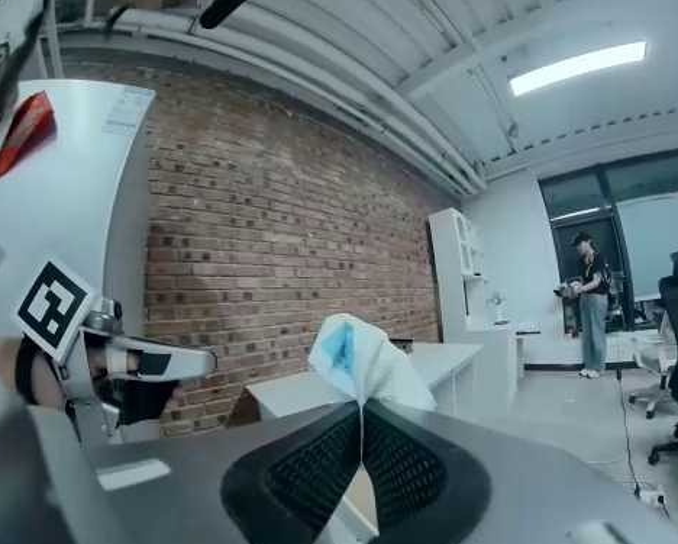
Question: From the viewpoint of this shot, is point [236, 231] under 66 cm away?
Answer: No

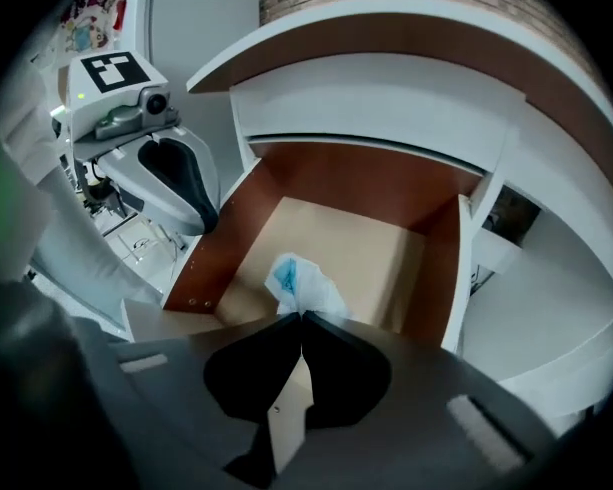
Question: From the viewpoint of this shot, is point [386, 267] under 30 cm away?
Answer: Yes

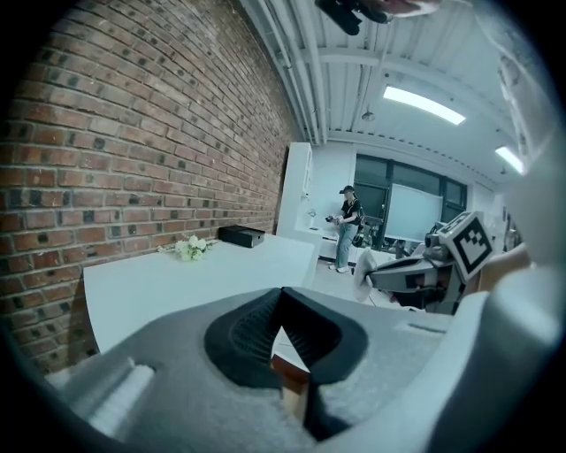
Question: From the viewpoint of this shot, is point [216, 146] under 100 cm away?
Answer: Yes

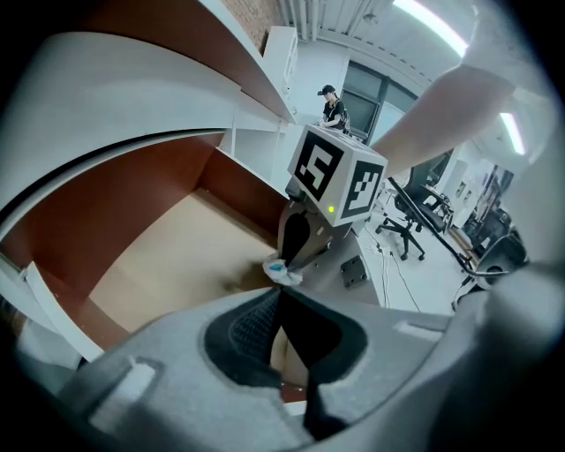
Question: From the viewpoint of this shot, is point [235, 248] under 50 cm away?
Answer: Yes

